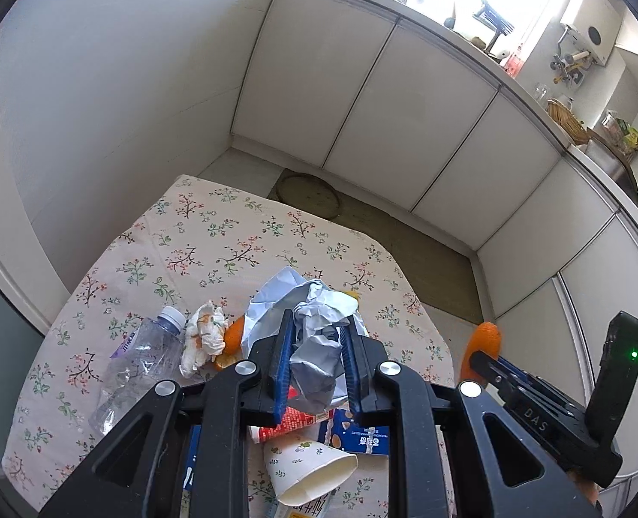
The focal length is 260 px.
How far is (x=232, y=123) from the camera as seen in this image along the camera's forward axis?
35.23 inches

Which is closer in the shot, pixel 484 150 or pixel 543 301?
pixel 543 301

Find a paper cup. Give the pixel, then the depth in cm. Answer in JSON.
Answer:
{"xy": [308, 466], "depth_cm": 18.7}

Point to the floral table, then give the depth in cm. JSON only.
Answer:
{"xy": [200, 240], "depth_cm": 37.8}

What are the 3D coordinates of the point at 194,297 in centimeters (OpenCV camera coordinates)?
(-16.3, 5.2, 32.0)

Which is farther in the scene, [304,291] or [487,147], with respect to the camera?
[487,147]

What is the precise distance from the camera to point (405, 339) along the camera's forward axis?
1.365 feet

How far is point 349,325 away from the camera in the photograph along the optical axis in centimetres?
10.9

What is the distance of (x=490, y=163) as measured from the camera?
79.4 cm

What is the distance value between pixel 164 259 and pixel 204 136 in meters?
0.592

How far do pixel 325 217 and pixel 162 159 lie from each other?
0.584 m

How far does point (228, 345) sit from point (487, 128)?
3.236 feet

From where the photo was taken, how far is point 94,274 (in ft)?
0.889

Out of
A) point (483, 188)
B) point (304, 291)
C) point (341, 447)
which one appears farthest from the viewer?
point (483, 188)

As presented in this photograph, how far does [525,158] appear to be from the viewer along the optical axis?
0.728 meters

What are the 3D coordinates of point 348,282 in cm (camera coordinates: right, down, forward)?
(4.9, 4.0, 43.7)

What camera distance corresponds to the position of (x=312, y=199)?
98.0 cm

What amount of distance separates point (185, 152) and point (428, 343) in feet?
2.613

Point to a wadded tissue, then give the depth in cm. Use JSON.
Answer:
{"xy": [201, 338], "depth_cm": 25.7}

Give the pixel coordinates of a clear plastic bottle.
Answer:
[135, 367]

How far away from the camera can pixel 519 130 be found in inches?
26.13
